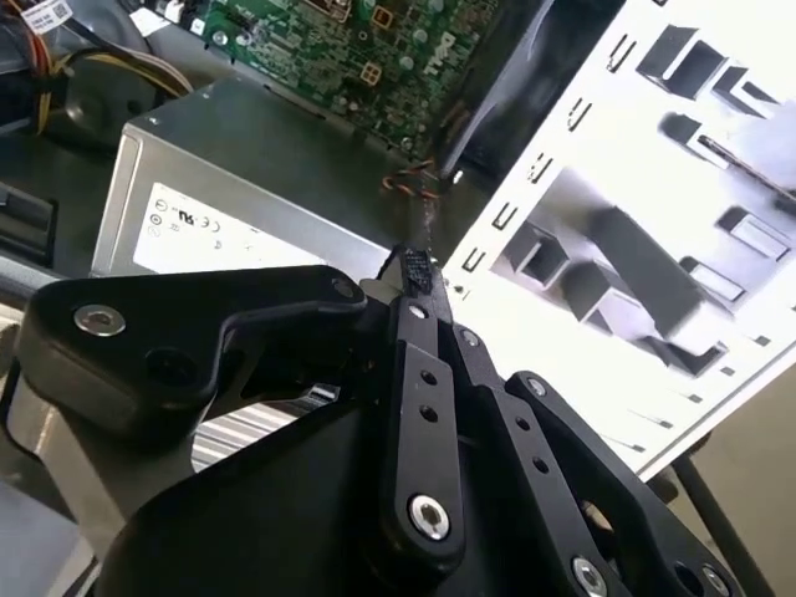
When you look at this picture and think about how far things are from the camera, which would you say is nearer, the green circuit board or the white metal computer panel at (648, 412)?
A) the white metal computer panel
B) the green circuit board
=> B) the green circuit board
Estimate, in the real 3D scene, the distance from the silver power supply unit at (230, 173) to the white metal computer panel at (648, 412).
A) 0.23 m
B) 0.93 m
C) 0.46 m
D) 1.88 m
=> C) 0.46 m
